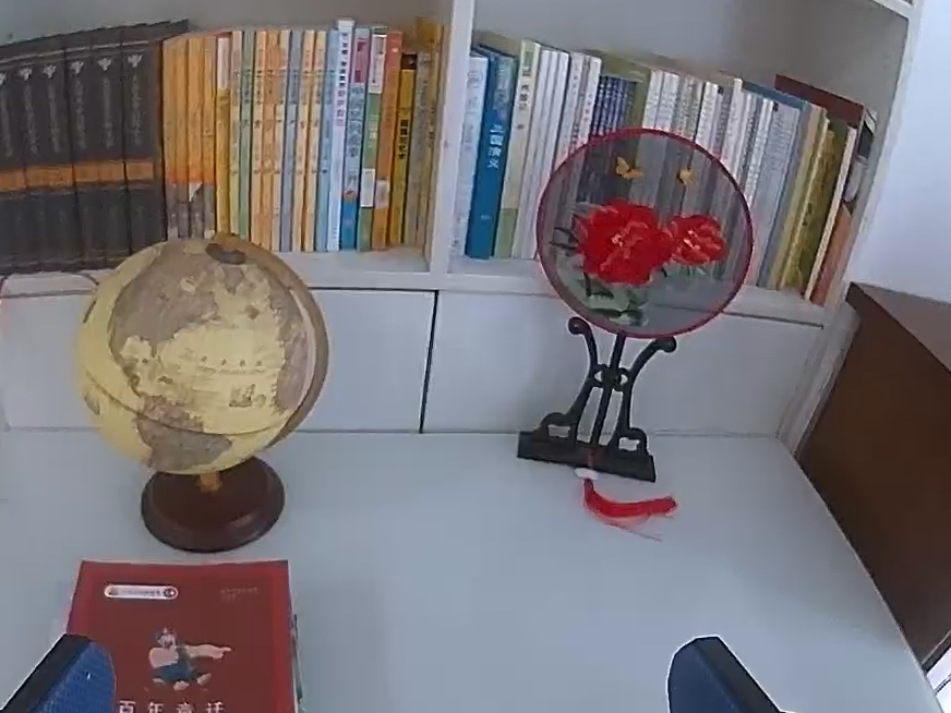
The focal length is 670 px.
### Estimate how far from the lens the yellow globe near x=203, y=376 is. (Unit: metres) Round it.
around 0.46 meters

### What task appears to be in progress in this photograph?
Possibly handling or arranging desk items

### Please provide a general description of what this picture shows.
The picture shows a globe on a dark base, a round decorative fan with red flowers on a black stand, and a red book in front of shelves filled with books, with two gripper fingers visible at the lower edge.

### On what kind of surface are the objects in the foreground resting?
They are resting on a plain, light-coloured desktop.

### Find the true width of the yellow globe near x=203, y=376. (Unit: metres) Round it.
around 0.20 meters

